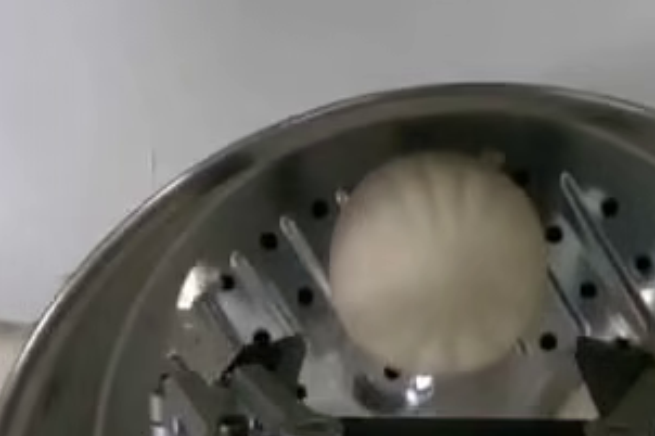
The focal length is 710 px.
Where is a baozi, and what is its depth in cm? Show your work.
Position in the image: (439, 259)
Opposite edges: (437, 152), (437, 376)
Span in the image = 376 − 152 = 224 px
True span ≈ 7.4 cm
Depth = focal length × true span / span in the image = 710 × 7.4 / 224 = 23.5 cm
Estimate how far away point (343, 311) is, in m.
0.235
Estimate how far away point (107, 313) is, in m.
0.232
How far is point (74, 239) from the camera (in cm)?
41.3
